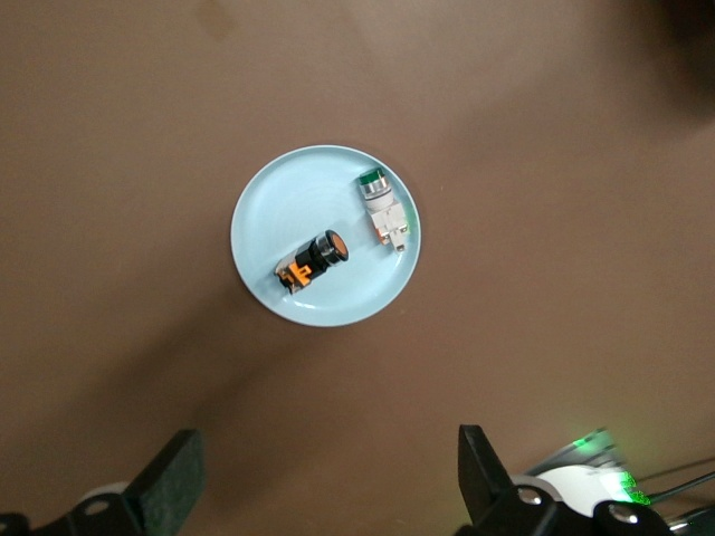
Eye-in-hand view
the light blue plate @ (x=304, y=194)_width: 0.183 meters
